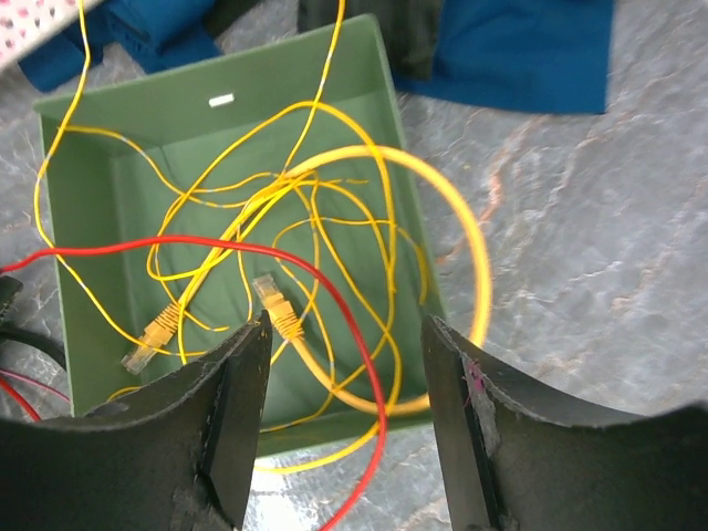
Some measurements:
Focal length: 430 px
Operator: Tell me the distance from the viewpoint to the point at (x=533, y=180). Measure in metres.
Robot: 0.261 m
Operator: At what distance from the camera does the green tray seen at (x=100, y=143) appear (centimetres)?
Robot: 26.1 cm
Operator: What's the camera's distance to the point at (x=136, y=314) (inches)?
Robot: 10.3 in
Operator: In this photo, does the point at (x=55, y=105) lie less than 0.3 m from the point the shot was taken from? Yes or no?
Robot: Yes
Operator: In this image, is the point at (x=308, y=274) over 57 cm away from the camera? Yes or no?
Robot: No
